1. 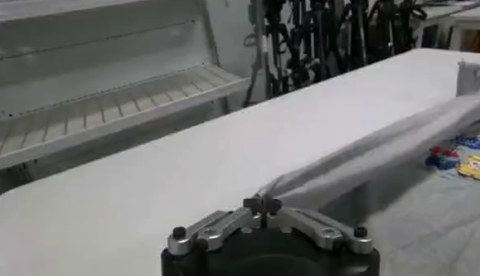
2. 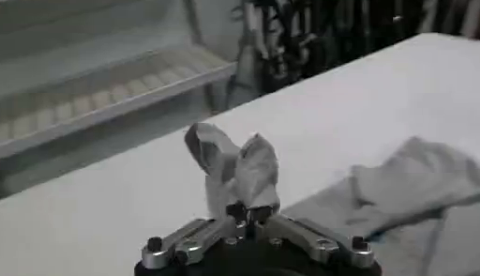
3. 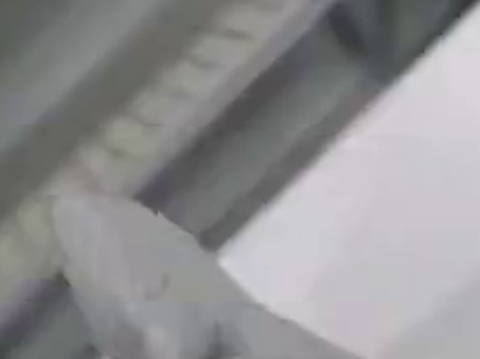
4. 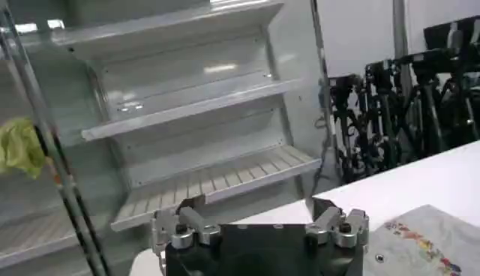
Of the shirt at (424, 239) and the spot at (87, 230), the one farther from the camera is the spot at (87, 230).
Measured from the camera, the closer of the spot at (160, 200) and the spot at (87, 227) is the spot at (87, 227).
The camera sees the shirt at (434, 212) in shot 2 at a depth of 393 mm.
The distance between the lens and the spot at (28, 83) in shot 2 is 1087 mm.
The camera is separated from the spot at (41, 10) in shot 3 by 1207 mm.
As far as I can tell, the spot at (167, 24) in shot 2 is 1253 mm from the camera.
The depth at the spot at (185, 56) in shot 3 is 1108 mm.
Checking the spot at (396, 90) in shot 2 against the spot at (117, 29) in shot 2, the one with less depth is the spot at (396, 90) in shot 2.
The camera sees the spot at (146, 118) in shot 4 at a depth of 920 mm.
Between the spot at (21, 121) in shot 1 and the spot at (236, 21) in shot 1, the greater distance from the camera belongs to the spot at (236, 21) in shot 1.
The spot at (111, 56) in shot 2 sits 1199 mm from the camera.
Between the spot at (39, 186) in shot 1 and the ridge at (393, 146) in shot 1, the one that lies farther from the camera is the spot at (39, 186) in shot 1.
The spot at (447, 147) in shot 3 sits 562 mm from the camera.
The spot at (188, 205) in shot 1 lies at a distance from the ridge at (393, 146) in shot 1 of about 277 mm.
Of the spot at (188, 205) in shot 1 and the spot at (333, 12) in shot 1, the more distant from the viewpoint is the spot at (333, 12) in shot 1.
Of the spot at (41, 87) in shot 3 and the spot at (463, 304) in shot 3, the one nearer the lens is the spot at (463, 304) in shot 3.
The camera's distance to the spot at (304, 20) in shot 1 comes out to 1230 mm.
